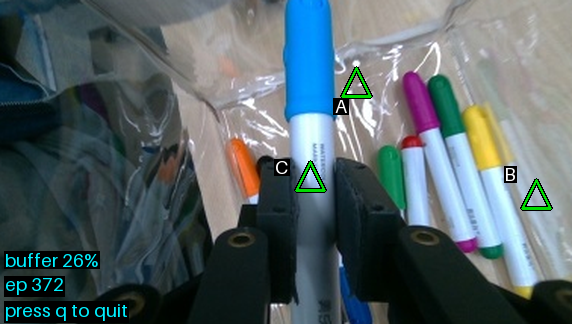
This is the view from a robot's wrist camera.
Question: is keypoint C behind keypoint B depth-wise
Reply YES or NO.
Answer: NO.

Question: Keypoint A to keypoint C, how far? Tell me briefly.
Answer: Somewhere around 17.1 centimeters.

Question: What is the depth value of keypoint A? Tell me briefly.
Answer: Somewhere near 25.8 centimeters.

